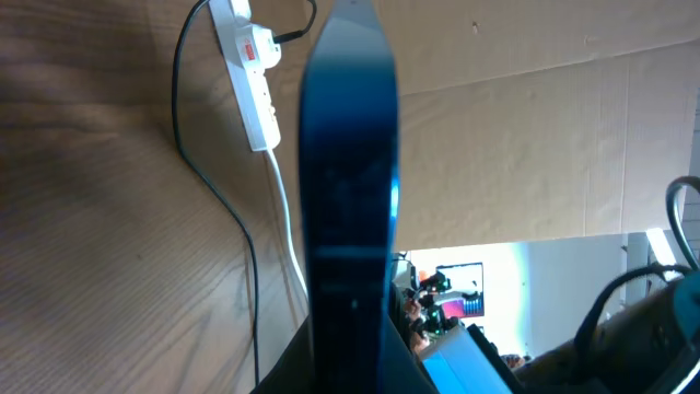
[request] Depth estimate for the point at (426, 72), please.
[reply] 80.8 centimetres.
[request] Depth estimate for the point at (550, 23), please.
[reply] 72.8 centimetres.
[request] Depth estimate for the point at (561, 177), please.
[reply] 82.8 centimetres.
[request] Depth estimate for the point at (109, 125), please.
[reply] 26.2 centimetres.
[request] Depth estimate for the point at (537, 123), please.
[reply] 79.8 centimetres.
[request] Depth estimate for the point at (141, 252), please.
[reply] 27.5 centimetres.
